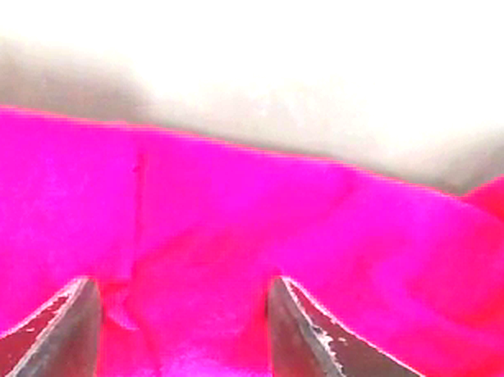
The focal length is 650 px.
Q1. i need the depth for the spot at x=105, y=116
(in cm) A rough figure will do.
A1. The spot at x=105, y=116 sits about 16 cm away.

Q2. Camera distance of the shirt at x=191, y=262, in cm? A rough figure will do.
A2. It's roughly 15 cm from the lens.

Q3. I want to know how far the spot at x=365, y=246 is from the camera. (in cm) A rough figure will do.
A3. Around 16 cm.

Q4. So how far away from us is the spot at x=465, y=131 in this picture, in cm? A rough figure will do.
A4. 18 cm or so.

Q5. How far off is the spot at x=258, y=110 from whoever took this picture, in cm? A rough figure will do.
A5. About 17 cm from the camera.

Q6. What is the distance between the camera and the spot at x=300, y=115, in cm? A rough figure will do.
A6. About 17 cm from the camera.

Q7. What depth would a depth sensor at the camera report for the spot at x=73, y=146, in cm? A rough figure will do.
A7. Somewhere near 15 cm.

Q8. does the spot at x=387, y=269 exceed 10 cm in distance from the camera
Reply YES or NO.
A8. YES

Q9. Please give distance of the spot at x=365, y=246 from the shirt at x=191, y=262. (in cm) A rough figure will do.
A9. About 4 cm, straight-line.

